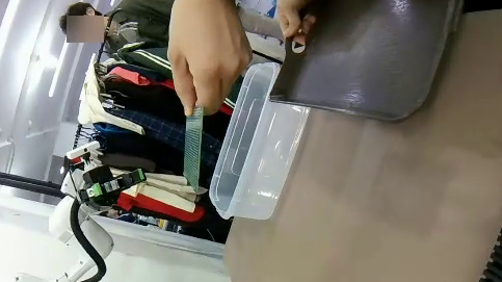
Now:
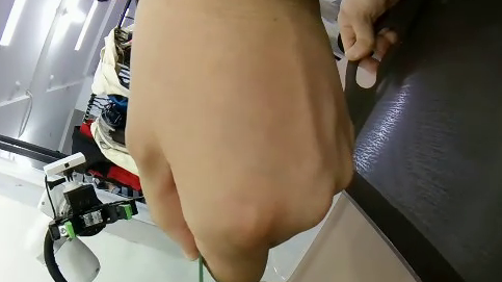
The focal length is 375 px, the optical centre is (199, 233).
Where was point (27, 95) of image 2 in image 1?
[9, 141]
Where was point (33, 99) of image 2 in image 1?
[15, 145]
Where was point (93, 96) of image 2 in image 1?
[79, 126]
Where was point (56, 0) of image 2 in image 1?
[29, 47]
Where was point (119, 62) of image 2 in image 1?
[101, 93]
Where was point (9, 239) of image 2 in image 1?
[13, 265]
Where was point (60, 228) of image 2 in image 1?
[88, 191]
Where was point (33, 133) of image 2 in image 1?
hidden
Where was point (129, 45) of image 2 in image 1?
[109, 76]
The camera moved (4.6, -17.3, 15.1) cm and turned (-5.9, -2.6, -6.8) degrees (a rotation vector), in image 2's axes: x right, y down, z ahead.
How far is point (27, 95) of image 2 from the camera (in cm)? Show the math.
In image 1: (9, 141)
Lens distortion: too large to triangulate
Depth by eye ≈ 364.0 cm
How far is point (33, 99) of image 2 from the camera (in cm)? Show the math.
In image 1: (15, 145)
Lens distortion: too large to triangulate
Depth by eye ≈ 387.0 cm
